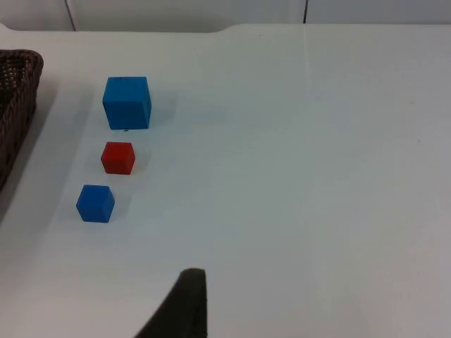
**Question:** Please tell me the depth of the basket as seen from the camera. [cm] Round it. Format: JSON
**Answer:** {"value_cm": 51}

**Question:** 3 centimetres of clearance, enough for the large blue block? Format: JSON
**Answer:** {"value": false}

